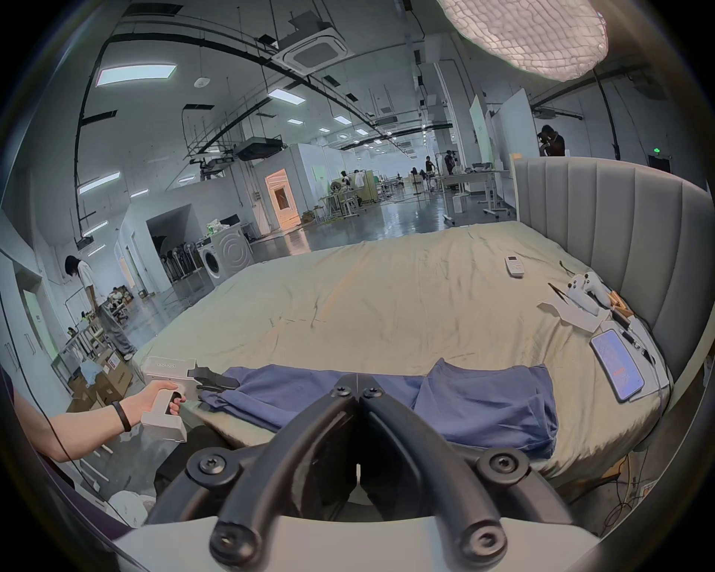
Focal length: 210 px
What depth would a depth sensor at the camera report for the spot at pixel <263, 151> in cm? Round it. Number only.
589
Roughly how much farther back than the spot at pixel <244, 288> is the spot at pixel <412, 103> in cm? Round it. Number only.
409
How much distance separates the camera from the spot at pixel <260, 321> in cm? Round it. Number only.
68
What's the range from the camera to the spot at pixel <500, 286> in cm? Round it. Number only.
51
